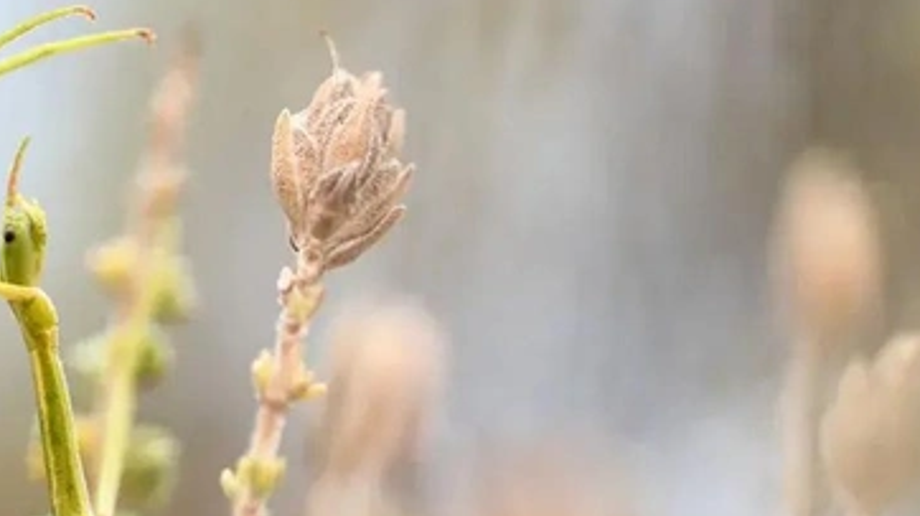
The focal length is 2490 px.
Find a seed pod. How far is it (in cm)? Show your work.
Position in the image: (339, 169)
Endpoints: (326, 270), (349, 72)
Apparent span = √((349 − 326)² + (270 − 72)²) = 199 px
Physical span ≈ 1.1 cm
Distance from the camera = focal length × physical span ÷ apparent span = 2490 × 1.1 ÷ 199 = 13.8 cm
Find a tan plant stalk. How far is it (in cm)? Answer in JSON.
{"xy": [326, 230], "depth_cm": 13.8}
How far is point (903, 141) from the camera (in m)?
0.185
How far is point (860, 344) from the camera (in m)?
0.174
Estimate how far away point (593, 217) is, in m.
0.182
